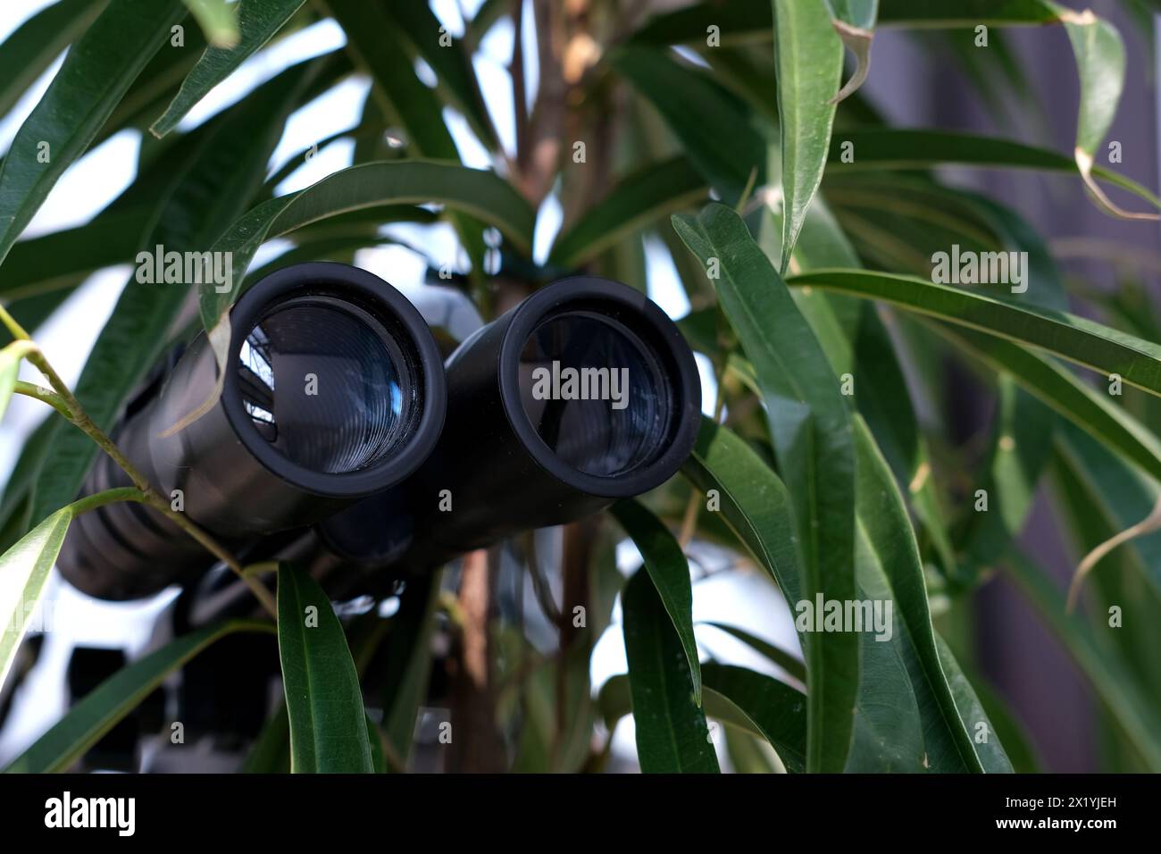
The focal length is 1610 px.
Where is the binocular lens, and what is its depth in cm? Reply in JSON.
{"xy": [328, 383], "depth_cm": 45.2}
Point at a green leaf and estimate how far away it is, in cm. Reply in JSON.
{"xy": [799, 451], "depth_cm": 40.3}
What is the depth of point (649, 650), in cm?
53.3
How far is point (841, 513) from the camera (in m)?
0.400
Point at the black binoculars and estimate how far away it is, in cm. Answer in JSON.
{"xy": [388, 430], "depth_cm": 44.6}
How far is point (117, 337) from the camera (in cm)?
54.6
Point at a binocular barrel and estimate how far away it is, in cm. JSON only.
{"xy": [267, 427], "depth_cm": 44.1}
